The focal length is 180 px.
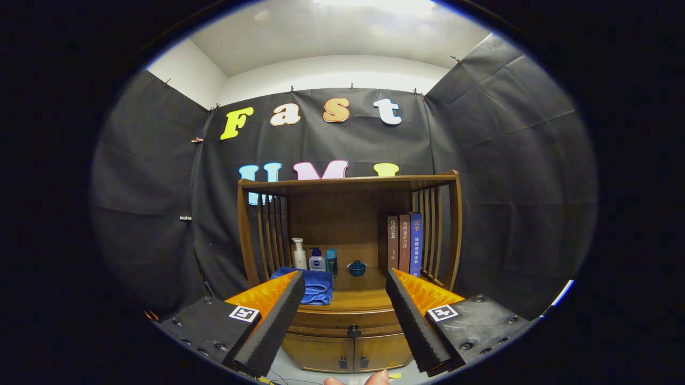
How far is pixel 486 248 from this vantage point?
681 mm

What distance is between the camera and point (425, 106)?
1130 millimetres

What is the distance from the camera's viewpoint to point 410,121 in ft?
3.646

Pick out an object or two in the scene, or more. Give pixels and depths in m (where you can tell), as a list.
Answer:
- folded blue towel (316, 286): 0.421 m
- countertop (364, 299): 0.417 m
- top shelf (348, 183): 0.402 m
- small teal lidded cup (356, 268): 0.587 m
- wooden cabinet (348, 347)

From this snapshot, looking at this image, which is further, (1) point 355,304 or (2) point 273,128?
(2) point 273,128

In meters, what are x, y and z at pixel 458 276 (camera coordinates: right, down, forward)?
(0.717, 0.564, 0.843)

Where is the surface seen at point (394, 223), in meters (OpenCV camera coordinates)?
(0.155, 0.087, 0.545)

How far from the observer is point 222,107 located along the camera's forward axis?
112.4 centimetres

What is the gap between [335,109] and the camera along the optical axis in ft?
3.657

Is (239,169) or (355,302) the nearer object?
(355,302)

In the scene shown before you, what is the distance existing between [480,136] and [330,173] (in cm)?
94.8

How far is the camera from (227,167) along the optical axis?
1.061 m

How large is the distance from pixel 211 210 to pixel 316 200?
0.939 metres

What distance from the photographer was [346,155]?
1081mm

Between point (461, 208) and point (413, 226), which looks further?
point (413, 226)

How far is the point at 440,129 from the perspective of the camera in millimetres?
1062

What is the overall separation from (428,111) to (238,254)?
1.892m

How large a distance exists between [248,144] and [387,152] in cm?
98.7
